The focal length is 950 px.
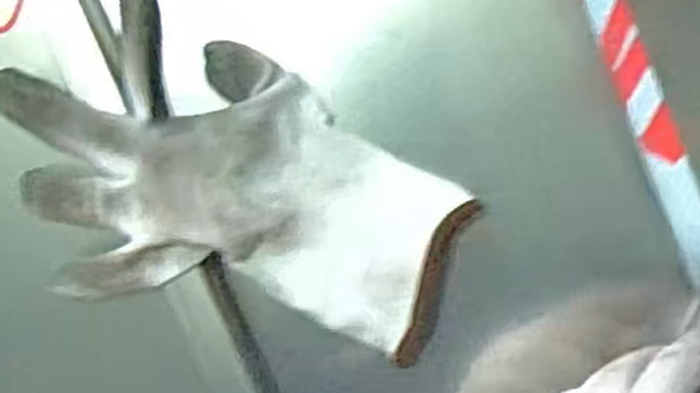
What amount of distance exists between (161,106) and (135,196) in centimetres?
4.9

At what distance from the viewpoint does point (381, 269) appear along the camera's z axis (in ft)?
1.294

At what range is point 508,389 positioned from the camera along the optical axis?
44.8cm

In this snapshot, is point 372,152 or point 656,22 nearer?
point 372,152

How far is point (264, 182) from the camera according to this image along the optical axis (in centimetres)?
39.5

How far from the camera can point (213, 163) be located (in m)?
0.385

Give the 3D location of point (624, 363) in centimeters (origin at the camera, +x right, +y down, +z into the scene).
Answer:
(10.5, 6.4, 37.2)

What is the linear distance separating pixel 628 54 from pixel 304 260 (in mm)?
151

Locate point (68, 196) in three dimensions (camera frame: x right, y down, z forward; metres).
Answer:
(-0.117, 0.000, 0.391)

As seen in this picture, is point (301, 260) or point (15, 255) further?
point (15, 255)

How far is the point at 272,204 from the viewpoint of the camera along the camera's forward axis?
15.55 inches

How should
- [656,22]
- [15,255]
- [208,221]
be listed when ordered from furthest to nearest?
[656,22] → [15,255] → [208,221]

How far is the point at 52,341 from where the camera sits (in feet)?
2.622

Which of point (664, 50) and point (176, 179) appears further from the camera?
point (664, 50)

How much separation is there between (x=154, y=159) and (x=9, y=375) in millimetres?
460

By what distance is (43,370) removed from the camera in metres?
0.786

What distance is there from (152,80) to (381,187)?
0.106 meters

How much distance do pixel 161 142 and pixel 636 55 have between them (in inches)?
7.28

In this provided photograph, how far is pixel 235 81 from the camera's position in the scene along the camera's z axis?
0.391 m

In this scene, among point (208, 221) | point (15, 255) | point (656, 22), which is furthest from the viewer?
point (656, 22)

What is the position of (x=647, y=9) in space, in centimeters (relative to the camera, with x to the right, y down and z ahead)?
(31.4, -19.8, 102.3)

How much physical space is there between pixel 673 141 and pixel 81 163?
22.9 centimetres

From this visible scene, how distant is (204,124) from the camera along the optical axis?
391 millimetres
